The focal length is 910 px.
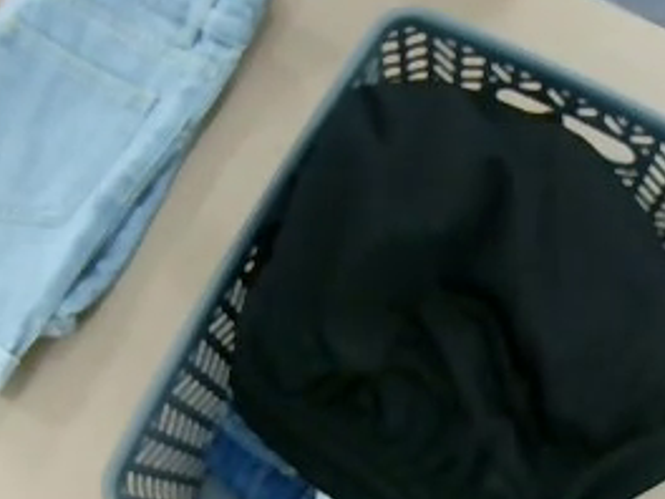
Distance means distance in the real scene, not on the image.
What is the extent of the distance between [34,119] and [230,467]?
272 mm

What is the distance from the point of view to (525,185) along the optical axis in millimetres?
372

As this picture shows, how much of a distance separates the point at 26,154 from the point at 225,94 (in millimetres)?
141

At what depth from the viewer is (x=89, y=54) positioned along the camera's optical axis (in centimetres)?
60.4

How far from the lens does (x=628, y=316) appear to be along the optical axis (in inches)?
14.28

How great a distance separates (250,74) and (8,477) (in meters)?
0.307

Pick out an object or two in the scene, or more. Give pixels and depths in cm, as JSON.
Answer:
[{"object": "pale light-blue shorts", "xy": [28, 154], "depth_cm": 59.9}]

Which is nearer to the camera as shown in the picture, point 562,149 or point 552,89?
point 562,149

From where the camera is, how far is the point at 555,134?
0.391 meters

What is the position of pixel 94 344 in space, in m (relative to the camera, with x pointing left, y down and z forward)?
(0.152, 0.057, 0.568)

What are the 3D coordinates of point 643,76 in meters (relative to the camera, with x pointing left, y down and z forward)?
(-0.207, -0.121, 0.591)

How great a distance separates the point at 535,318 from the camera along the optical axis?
1.206 ft

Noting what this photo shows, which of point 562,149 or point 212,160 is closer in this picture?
point 562,149

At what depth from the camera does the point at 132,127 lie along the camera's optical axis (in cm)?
59.4

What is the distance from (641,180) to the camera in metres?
0.493

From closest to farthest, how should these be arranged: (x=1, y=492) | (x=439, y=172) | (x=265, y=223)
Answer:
(x=439, y=172) < (x=265, y=223) < (x=1, y=492)

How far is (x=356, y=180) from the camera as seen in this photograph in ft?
1.200

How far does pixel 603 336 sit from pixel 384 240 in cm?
9.8
